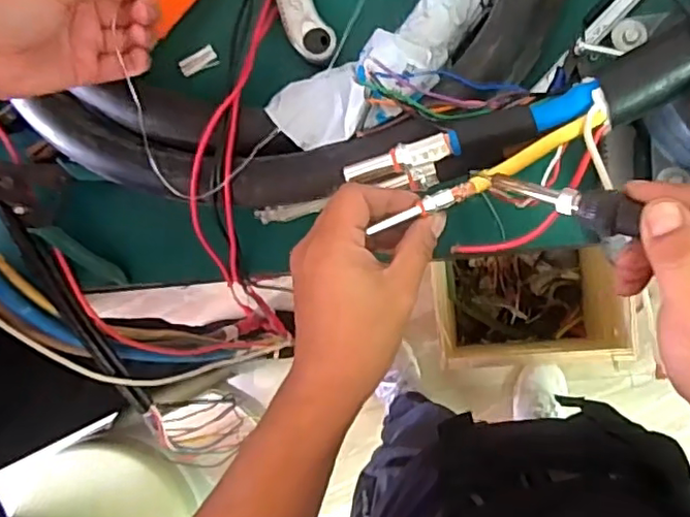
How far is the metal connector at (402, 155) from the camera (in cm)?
39.2
